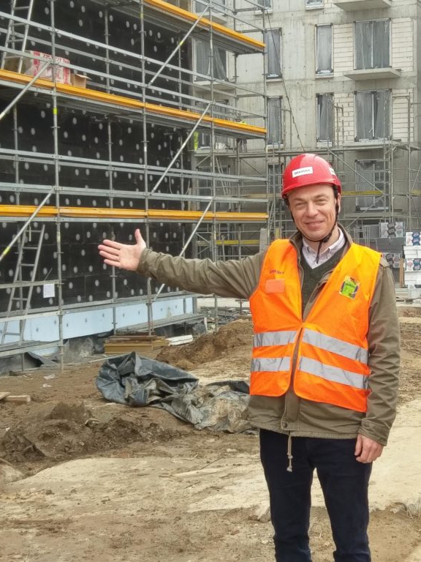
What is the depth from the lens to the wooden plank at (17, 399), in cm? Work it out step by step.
Edge pixels: (4, 399), (31, 399)
Real span across the line of sight ≈ 33.6 cm
Apparent span = 31 − 4 = 27 px
Focal length ≈ 560 px
Depth = focal length × real span ÷ apparent span = 560 × 33.6 ÷ 27 = 696.9 cm
